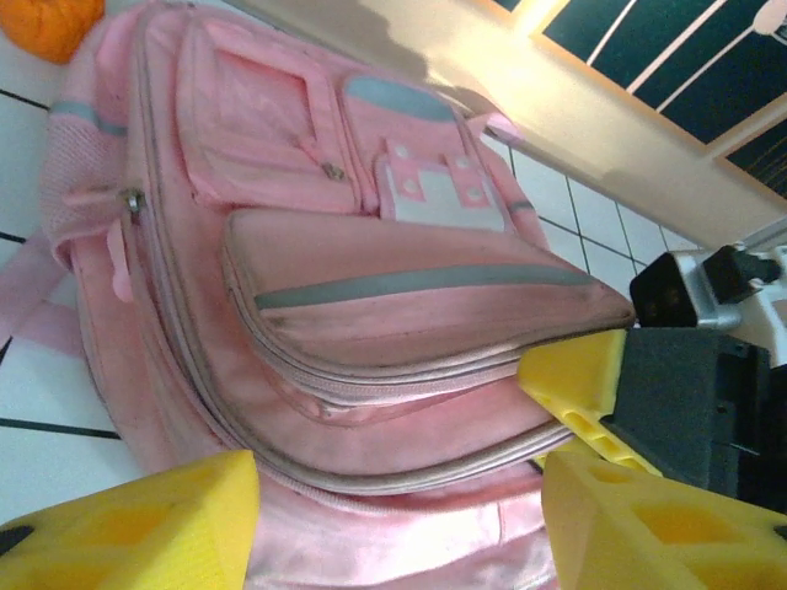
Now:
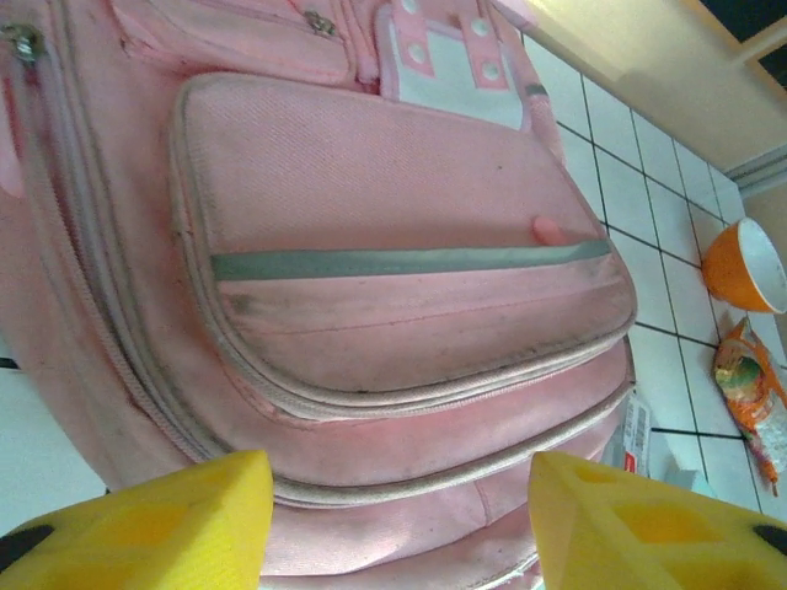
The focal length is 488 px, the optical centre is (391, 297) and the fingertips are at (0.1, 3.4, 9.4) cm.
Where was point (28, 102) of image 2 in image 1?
[134, 236]
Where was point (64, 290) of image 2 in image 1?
[158, 360]
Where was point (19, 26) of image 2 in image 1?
[130, 189]
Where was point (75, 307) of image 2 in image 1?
[166, 370]
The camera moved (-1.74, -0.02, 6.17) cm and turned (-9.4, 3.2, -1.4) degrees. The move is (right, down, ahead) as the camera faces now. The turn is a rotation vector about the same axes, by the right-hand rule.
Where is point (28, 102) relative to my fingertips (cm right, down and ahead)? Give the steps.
Match in image 1: (134, 236)
Lens distortion: small
With the camera's turn undone = (134, 236) rotated by (9.4, -3.2, 1.4) degrees = (90, 142)
Shift in x = 90 - 28 = 62 px
Pixels from centre = 90 - 391 = -301 px
Depth = (focal length · move right - pixels from centre · move ahead) / shift = (488 · (-1.74) - (-301) · 6.17) / 62 = (-849.12 - (-1857.17)) / 62 = 1008.05 / 62 = 16.3 cm
Right of the camera ≈ -12.3 cm
Down from the camera ≈ -6.6 cm
Offset = (right, down, depth) - fingertips = (-12.3, -6.6, 16.3) - (0.1, 3.4, 9.4) = (-12.4, -10.0, 6.9) cm
Would the fingertips close on that exact spot? no
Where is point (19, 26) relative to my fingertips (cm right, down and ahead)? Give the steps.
Match in image 1: (130, 189)
Lens distortion: small
With the camera's turn undone = (130, 189) rotated by (9.4, -3.2, 1.4) degrees = (82, 88)
Shift in x = 82 - 19 = 63 px
Pixels from centre = 82 - 391 = -309 px
Depth = (focal length · move right - pixels from centre · move ahead) / shift = (488 · (-1.74) - (-309) · 6.17) / 63 = (-849.12 - (-1906.53)) / 63 = 1057.41 / 63 = 16.8 cm
Right of the camera = (x - centre x) · depth / focal length = (19 - 391) · 16.8 / 488 = -12.8 cm
Down from the camera = (y - centre y) · depth / focal length = (26 - 297) · 16.8 / 488 = -9.3 cm
Offset = (right, down, depth) - fingertips = (-12.8, -9.3, 16.8) - (0.1, 3.4, 9.4) = (-12.9, -12.7, 7.4) cm
Would the fingertips close on that exact spot? no
